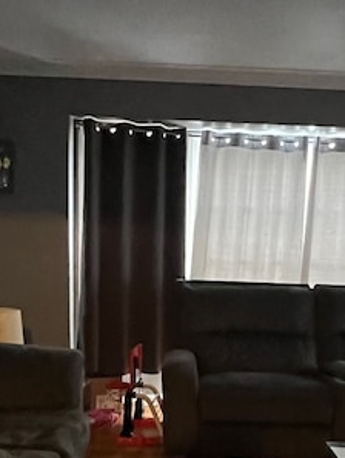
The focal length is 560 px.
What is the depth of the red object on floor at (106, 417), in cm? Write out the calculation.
Edge pixels: (88, 417), (120, 417)
Real span ≈ 21.1 cm
Apparent span = 120 - 88 = 32 px
Depth = focal length · real span / apparent span = 560 · 21.1 / 32 = 369.2 cm
